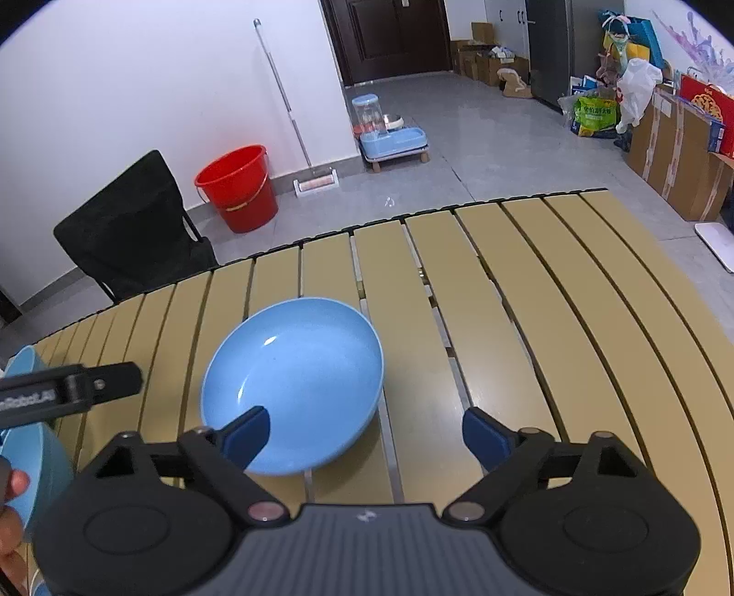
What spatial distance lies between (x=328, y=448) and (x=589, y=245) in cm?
31.4

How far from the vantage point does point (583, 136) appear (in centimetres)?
147.1

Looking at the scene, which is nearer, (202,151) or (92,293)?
(202,151)

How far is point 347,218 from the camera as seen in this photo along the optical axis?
1270mm

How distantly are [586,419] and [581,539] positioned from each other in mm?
197

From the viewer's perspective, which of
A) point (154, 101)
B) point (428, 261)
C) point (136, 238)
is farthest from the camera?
point (154, 101)

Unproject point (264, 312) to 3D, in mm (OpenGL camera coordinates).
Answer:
(-87, 15, -275)

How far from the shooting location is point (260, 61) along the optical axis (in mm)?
999

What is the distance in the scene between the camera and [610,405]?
198mm

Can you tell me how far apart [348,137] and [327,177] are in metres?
0.21

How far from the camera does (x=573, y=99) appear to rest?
1379mm

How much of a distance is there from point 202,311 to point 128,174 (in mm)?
604

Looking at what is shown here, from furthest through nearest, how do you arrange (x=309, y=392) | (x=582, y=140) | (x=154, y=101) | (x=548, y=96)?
(x=548, y=96), (x=582, y=140), (x=154, y=101), (x=309, y=392)

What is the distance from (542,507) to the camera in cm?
5.2

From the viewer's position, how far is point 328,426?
9.23 inches

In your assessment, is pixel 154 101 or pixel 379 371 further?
pixel 154 101

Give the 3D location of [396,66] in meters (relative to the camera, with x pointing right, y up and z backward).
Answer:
(0.284, 2.768, -2.767)

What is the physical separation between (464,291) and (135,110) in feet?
5.45

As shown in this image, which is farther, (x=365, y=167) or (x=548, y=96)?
(x=548, y=96)

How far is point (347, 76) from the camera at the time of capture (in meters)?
2.84

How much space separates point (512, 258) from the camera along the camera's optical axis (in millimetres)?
302

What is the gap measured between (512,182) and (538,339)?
1270 mm

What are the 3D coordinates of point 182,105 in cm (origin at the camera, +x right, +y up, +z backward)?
(-81.2, 98.3, -108.0)
